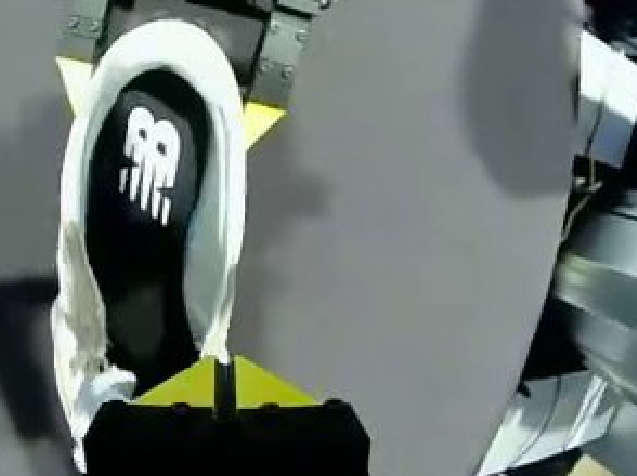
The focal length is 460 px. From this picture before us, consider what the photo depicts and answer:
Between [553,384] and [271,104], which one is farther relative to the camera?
[553,384]

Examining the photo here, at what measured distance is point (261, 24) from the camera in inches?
10.43

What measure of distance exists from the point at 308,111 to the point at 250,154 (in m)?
0.047

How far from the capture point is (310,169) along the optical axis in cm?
29.6

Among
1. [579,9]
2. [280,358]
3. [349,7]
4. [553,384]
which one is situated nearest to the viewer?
[349,7]

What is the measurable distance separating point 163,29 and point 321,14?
157 millimetres

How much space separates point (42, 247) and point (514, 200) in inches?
14.01

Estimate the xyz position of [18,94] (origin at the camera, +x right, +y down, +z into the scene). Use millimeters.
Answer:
(-179, -85, 223)

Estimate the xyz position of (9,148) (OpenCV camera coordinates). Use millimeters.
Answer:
(-186, -52, 229)

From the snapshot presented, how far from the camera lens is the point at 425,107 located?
314 millimetres

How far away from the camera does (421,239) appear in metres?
0.335

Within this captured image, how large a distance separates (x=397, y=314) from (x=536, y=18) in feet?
0.909

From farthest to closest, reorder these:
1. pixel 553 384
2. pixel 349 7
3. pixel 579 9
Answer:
1. pixel 553 384
2. pixel 579 9
3. pixel 349 7

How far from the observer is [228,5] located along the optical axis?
0.838ft

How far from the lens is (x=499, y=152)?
0.345 metres

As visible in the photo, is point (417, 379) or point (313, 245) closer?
point (313, 245)

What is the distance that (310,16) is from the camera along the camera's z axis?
209 mm

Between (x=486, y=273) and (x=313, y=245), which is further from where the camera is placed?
(x=486, y=273)

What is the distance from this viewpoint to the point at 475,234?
35.2cm

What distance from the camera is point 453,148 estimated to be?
1.080 feet

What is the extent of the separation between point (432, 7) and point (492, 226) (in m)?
0.176

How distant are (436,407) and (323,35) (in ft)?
1.038

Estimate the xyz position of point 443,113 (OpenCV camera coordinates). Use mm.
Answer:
(93, -89, 320)
